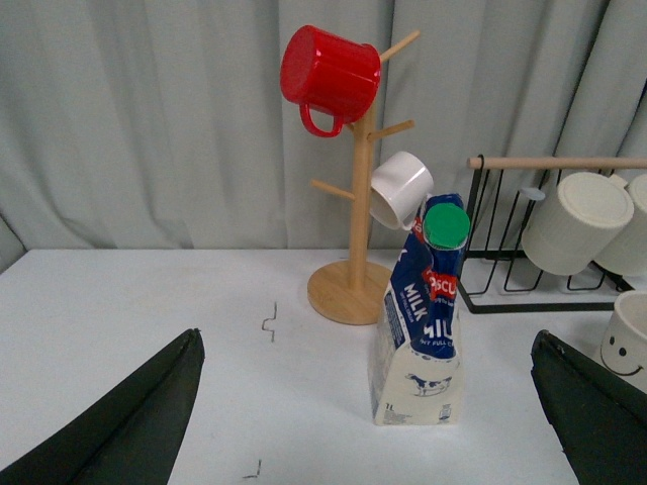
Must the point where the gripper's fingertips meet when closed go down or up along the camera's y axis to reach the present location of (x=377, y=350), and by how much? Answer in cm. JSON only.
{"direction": "down", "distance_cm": 7.1}

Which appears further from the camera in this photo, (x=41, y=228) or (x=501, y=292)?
(x=41, y=228)

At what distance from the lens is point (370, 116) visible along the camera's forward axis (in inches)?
15.61

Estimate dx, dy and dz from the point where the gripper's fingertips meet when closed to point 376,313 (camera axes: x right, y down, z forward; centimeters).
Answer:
(5.4, 5.5, 37.6)

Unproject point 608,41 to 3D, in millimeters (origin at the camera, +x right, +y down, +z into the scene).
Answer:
(314, -228, 441)

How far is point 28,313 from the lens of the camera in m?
0.497

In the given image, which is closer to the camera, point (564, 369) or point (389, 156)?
point (564, 369)

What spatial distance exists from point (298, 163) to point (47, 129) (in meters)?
0.319

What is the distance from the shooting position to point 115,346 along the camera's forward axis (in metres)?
0.450

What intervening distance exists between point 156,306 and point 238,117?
257 millimetres

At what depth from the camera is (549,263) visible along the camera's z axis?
457mm

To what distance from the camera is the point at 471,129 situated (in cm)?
50.8

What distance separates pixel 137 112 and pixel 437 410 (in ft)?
1.547

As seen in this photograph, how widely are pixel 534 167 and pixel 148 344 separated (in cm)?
48.2

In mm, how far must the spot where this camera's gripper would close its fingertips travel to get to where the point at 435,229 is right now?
183

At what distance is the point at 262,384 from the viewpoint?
405mm

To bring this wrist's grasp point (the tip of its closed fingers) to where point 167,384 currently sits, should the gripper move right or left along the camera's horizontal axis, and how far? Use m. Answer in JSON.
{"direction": "left", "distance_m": 0.040}

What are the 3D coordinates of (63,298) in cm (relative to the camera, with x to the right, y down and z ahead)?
(-33.9, 6.5, 52.1)

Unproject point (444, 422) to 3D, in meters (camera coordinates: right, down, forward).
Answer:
(0.110, 0.158, 0.365)

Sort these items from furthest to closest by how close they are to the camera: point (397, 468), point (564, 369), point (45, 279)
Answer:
point (45, 279) → point (397, 468) → point (564, 369)

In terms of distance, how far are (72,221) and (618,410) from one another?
675mm

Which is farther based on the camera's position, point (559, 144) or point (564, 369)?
point (559, 144)

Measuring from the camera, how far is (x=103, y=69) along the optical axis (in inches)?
17.77

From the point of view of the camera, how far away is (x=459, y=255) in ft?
0.890

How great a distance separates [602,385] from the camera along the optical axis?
78 mm

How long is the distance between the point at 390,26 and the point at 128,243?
1.552 ft

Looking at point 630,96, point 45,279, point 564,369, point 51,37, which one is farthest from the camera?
point 45,279
